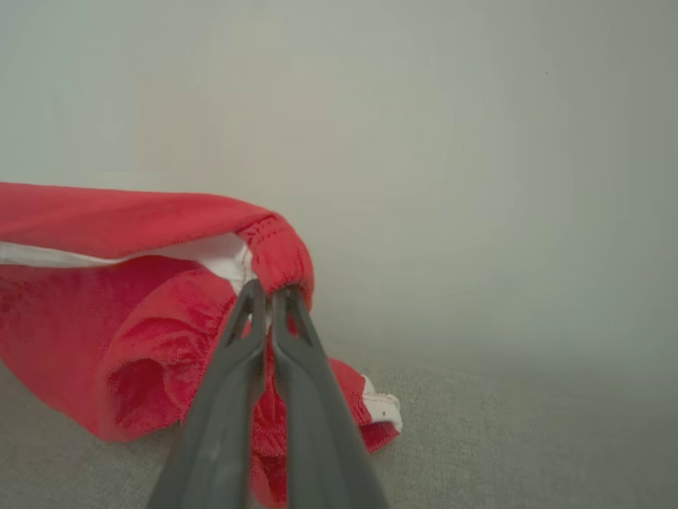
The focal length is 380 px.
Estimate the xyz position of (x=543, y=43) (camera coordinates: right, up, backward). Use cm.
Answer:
(11.9, 12.4, -24.3)

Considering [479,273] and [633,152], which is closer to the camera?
[633,152]

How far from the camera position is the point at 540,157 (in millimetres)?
269

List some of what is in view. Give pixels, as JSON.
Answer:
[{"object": "garment", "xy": [62, 306]}]

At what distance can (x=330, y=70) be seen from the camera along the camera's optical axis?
0.283m

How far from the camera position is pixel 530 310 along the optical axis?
316 mm

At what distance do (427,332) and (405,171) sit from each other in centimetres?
14.9

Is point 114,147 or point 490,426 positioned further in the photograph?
point 114,147

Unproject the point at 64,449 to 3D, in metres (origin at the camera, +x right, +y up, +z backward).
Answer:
(-0.158, -0.113, -0.186)

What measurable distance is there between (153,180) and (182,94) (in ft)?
0.328

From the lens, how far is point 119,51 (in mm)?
326

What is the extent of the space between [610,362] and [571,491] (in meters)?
0.163

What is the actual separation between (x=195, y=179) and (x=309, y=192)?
0.121 meters

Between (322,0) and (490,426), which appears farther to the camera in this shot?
(322,0)

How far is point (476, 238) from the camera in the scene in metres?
0.304

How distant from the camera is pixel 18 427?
0.198 metres

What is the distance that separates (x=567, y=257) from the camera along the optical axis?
0.291 m

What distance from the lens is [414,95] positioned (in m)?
0.275
